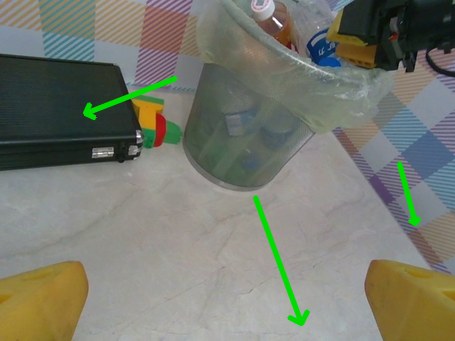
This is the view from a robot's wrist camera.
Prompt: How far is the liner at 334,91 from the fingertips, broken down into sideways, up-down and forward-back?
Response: It's 5.3 inches right, 0.4 inches up and 11.0 inches forward.

